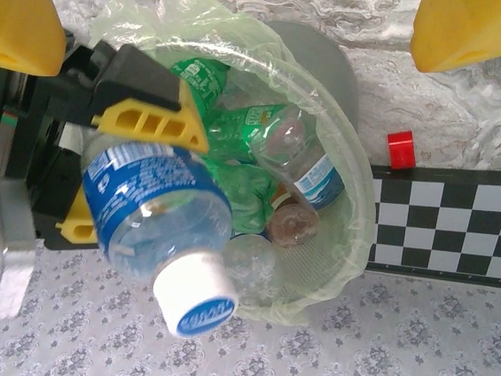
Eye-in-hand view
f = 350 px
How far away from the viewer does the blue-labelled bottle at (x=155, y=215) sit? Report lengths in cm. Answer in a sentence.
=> As far as I can tell, the blue-labelled bottle at (x=155, y=215) is 15cm from the camera.
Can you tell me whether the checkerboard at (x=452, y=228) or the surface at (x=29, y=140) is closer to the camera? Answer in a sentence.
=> When the checkerboard at (x=452, y=228) and the surface at (x=29, y=140) are compared by distance to the camera, the closer is the surface at (x=29, y=140).
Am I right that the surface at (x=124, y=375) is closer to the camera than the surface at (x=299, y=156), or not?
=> No.
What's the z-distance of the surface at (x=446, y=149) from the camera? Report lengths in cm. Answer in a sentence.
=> The surface at (x=446, y=149) lies at roughly 48cm from the camera.
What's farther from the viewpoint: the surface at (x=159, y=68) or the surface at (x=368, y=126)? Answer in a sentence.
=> Looking at the surface at (x=159, y=68) and the surface at (x=368, y=126), the one further back is the surface at (x=368, y=126).
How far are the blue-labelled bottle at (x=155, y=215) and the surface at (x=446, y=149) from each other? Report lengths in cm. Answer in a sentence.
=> The surface at (x=446, y=149) lies at a distance from the blue-labelled bottle at (x=155, y=215) of about 47cm.
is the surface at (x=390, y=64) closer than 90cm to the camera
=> Yes.
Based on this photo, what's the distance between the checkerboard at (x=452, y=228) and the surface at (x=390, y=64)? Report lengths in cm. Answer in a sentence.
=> Measured point to point, the checkerboard at (x=452, y=228) and the surface at (x=390, y=64) are 25cm apart.
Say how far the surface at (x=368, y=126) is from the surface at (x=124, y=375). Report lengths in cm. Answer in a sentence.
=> Measured point to point, the surface at (x=368, y=126) and the surface at (x=124, y=375) are 53cm apart.
